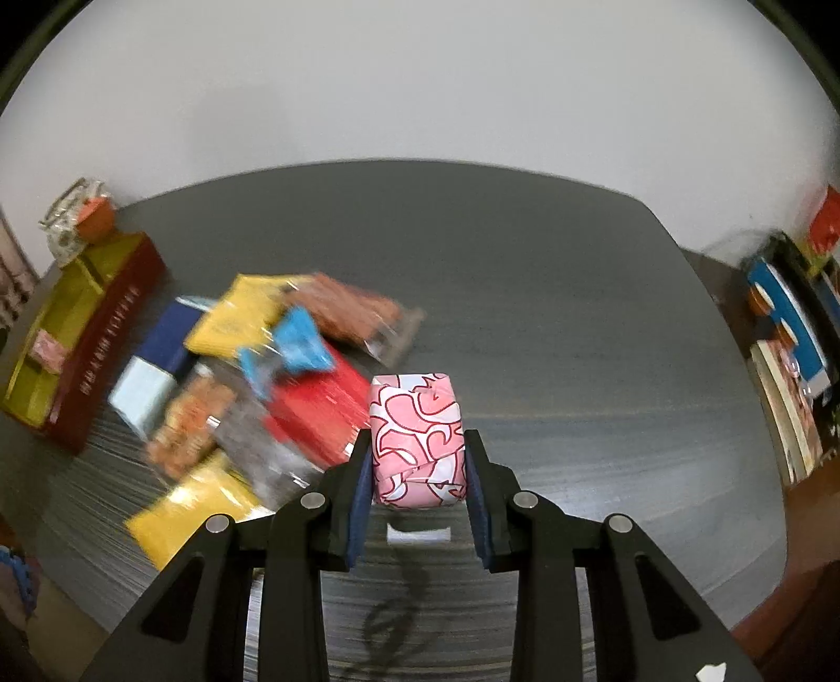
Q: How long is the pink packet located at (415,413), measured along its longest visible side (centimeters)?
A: Approx. 4.8 cm
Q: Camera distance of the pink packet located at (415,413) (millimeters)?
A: Approx. 112 mm
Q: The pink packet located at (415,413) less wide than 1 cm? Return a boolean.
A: False
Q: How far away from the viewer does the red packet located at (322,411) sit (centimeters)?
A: Approx. 16.8 cm
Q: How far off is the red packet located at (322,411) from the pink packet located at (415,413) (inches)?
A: Approx. 3.1 in
